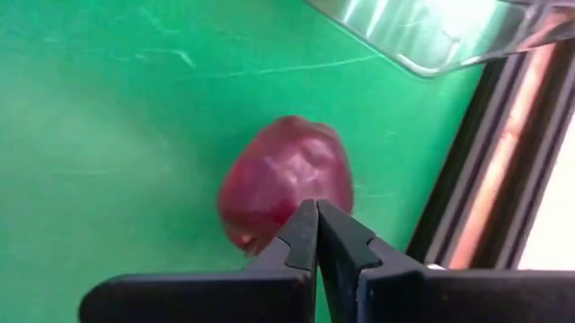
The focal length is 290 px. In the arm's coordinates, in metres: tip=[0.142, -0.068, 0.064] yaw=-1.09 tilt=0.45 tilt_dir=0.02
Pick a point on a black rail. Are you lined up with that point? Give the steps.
Black rail: pixel (513, 179)
Where the gripper would land: (283, 196)
Gap right in the image: about 0.176 m
Gap up in the image: about 0.011 m
Image right, in the arm's axes = (cos(yaw), sin(yaw)) = (cos(-1.09), sin(-1.09)) = (0.462, -0.887)
Image up, in the arm's axes = (-sin(yaw), cos(yaw)) = (0.887, 0.462)
Move = gap right * image right + gap up * image up = 0.176 * (0.462, -0.887) + 0.011 * (0.887, 0.462) = (0.091, -0.151) m
Goal = tip + move = (0.142, -0.068) + (0.091, -0.151) = (0.233, -0.219) m
Length of the move = sqrt(0.091^2 + (-0.151)^2) = 0.176 m
Lined up (within 0.02 m)? 0.176 >= 0.02, so no
